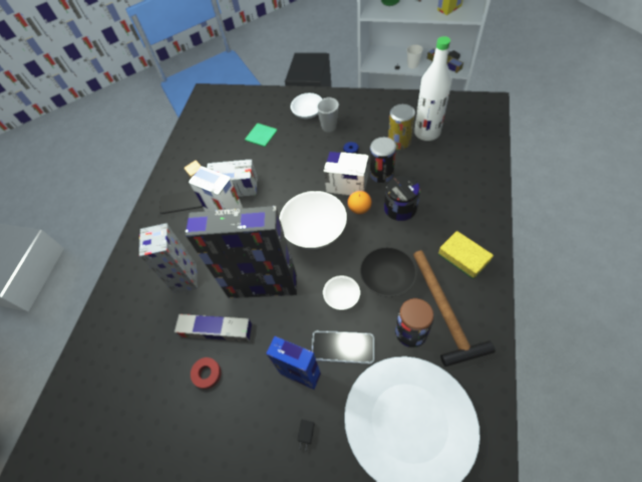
which one is more distant the can at (x=401, y=126) or the jar at (x=413, y=322) The can
what is distance of point (x=608, y=429) to the camera 159.3 cm
depth of the phone at (x=343, y=346) 97.5 cm
